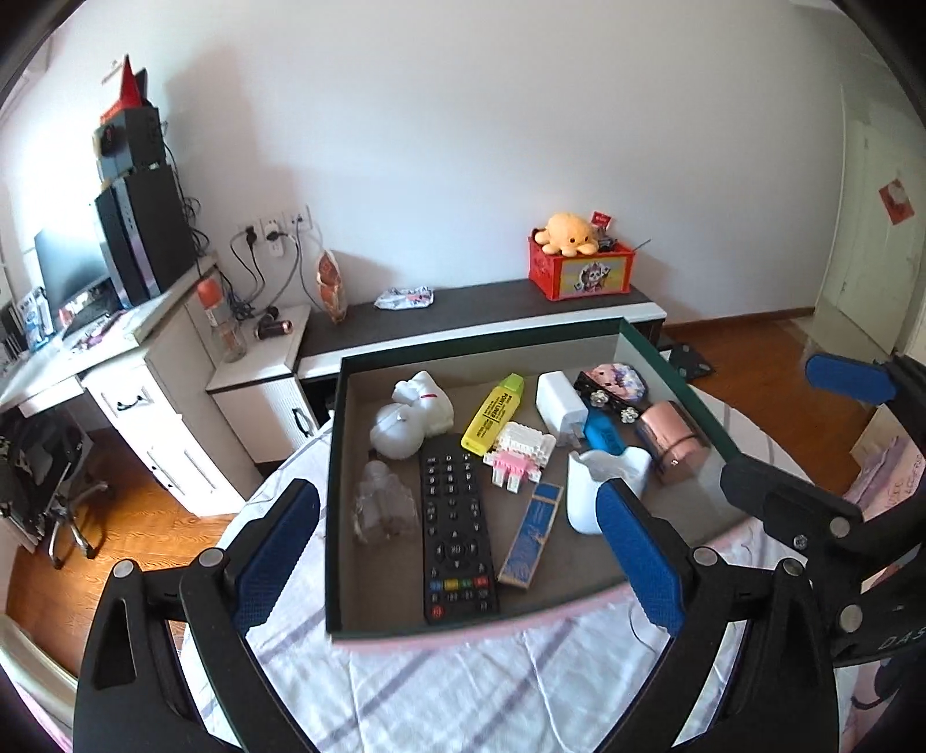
Out of the orange plush near (567, 233) and the white charger near (561, 409), the wider one in real life is the orange plush.
The way the yellow highlighter near (503, 401) must go, vertically in the frame, to land at the orange plush near (567, 233) is up.
the orange plush near (567, 233) is the destination; in depth from the camera, the white charger near (561, 409) goes farther
Distance to the camera of the orange plush near (567, 233), compared with the yellow highlighter near (503, 401): farther.
the black remote near (458, 555) is the destination; in depth from the camera, the yellow highlighter near (503, 401) goes closer
